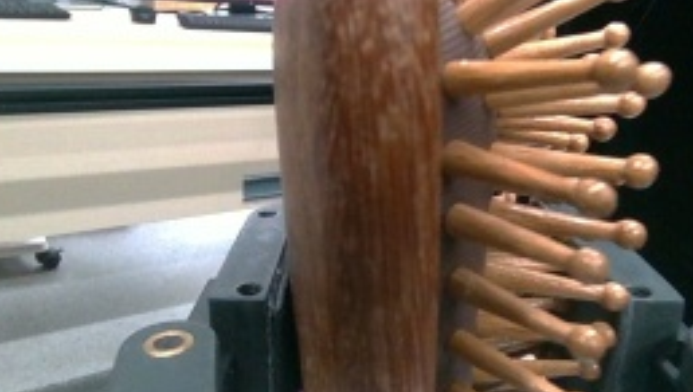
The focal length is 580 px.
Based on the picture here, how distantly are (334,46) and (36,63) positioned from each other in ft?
3.817

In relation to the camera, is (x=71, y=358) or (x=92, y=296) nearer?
(x=71, y=358)

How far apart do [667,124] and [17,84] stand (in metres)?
1.245

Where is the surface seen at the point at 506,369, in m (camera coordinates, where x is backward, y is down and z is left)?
(-0.081, 0.024, -0.023)

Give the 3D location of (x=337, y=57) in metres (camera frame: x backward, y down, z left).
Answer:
(-0.062, -0.015, 0.001)

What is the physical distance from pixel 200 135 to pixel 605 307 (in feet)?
4.289

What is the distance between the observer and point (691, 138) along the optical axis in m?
1.212

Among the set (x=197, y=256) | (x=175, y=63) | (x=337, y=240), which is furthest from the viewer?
(x=197, y=256)

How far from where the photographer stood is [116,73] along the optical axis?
1046mm

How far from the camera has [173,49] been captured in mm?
1196

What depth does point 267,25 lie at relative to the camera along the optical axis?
1.499 m

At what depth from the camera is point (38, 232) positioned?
48.84 inches

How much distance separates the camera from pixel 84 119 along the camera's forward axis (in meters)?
1.192

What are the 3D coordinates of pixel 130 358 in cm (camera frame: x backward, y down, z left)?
(-7.3, 2.1, 2.7)

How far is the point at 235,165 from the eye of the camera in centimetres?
140.0

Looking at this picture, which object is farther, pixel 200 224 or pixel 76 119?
pixel 200 224

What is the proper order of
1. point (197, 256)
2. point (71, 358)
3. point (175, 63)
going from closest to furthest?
point (175, 63), point (71, 358), point (197, 256)

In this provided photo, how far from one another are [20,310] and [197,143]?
0.675 metres

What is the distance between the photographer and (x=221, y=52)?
1.245 m

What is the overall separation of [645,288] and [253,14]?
5.352 feet

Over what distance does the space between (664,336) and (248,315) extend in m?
0.059

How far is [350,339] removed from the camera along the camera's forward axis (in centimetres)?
6.9

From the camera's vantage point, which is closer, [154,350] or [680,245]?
[154,350]
